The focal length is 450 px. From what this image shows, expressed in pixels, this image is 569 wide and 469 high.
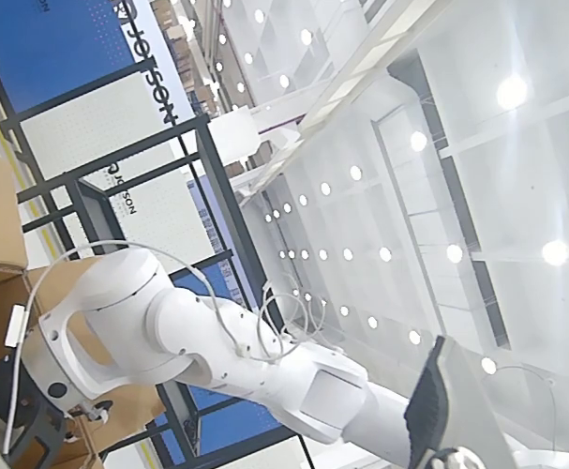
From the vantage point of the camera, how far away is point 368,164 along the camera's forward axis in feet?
20.808

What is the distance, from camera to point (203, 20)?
6.719m

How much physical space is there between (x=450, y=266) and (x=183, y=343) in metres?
5.874

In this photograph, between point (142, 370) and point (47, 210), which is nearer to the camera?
point (142, 370)

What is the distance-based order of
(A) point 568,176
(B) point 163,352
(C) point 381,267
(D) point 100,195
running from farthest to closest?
1. (C) point 381,267
2. (A) point 568,176
3. (D) point 100,195
4. (B) point 163,352

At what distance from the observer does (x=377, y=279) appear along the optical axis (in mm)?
6786

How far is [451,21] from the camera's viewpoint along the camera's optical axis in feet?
16.608

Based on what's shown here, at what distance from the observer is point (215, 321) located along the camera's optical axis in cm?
36.6

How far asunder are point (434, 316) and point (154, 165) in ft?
14.539

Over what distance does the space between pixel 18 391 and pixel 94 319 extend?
8.0cm

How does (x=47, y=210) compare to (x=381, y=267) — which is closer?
(x=47, y=210)

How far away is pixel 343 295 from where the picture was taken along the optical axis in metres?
7.245

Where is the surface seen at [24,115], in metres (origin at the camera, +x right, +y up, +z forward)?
(-1.736, 0.816, 2.964)

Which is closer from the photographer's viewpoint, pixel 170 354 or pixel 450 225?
pixel 170 354

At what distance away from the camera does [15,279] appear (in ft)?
1.536

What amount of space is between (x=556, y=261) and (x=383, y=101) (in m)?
2.598

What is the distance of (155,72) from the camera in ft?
10.575

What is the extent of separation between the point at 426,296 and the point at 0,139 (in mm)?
5159

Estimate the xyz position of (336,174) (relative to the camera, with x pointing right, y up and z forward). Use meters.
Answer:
(0.722, 0.829, 6.889)

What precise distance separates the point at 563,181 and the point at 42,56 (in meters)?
4.484

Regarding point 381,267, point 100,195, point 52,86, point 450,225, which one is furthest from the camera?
point 381,267

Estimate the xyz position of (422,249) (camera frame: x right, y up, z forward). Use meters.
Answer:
(1.715, -0.200, 5.978)

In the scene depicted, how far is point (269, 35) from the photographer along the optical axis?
22.095 feet
